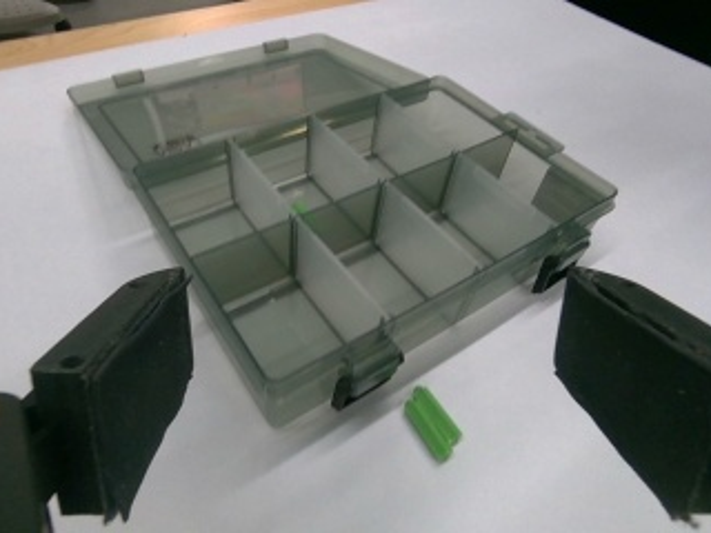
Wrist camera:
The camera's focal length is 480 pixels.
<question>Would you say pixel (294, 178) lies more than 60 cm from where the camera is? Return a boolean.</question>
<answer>false</answer>
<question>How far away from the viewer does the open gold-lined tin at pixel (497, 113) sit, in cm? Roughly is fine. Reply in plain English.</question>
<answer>No open gold-lined tin in view, so I can't say.</answer>
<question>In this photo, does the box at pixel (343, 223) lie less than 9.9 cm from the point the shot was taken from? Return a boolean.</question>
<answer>false</answer>
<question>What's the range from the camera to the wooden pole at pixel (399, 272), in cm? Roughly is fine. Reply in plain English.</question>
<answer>I can't tell, because I don't see any wooden pole.</answer>
